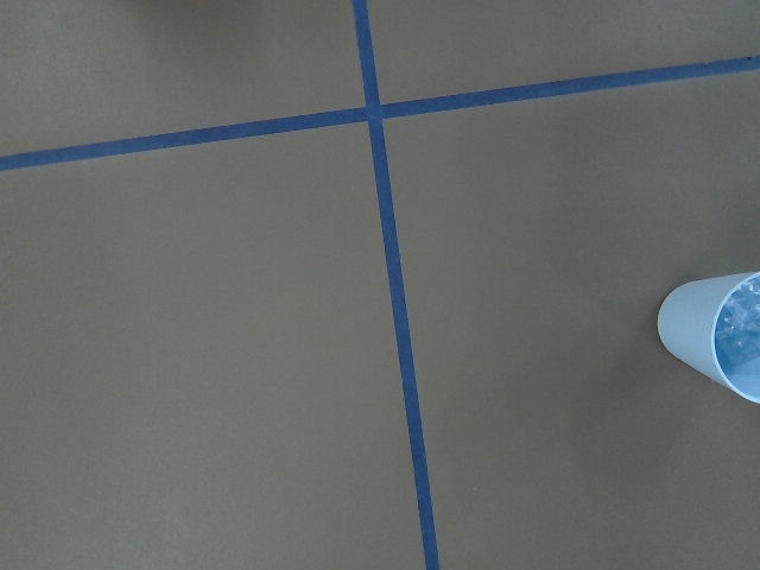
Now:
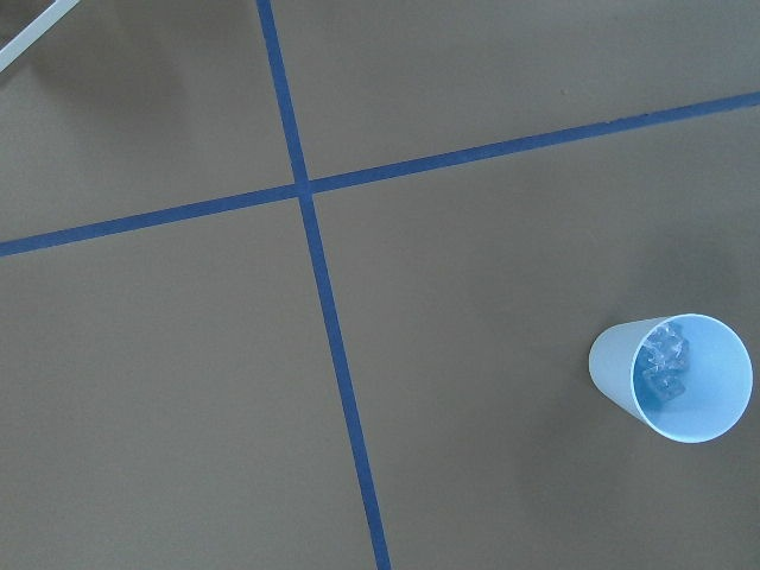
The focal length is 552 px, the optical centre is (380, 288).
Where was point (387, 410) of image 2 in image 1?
[442, 349]
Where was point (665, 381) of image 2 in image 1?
[740, 343]
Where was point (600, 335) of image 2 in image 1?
[674, 290]
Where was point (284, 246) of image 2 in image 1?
[349, 172]
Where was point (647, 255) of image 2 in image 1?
[733, 211]
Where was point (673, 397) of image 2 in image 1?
[748, 360]
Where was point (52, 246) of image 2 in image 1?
[116, 154]
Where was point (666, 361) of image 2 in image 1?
[745, 322]
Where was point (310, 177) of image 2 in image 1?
[382, 101]
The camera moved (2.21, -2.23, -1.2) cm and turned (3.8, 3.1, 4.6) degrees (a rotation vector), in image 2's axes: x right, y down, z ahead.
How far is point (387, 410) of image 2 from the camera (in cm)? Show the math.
Match in image 1: (442, 349)
Lens distortion: small
Corrected for the turn = (442, 349) rotated by (-3.8, -3.1, -4.6) degrees = (419, 382)
Shift in x = 419 - 387 = 32 px
Pixels from centre = 419 - 380 = 39 px
Depth = (focal length * move right - pixels from centre * move ahead) / shift = (552 * 2.21 - 39 * (-1.2)) / 32 = (1219.92 - (-46.8)) / 32 = 1266.72 / 32 = 39.6 cm
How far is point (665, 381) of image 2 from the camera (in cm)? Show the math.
Match in image 1: (740, 343)
Lens distortion: small
Corrected for the turn = (740, 343) rotated by (-3.8, -3.1, -4.6) degrees = (706, 351)
Shift in x = 706 - 665 = 41 px
Pixels from centre = 706 - 380 = 326 px
Depth = (focal length * move right - pixels from centre * move ahead) / shift = (552 * 2.21 - 326 * (-1.2)) / 41 = (1219.92 - (-391.2)) / 41 = 1611.12 / 41 = 39.3 cm
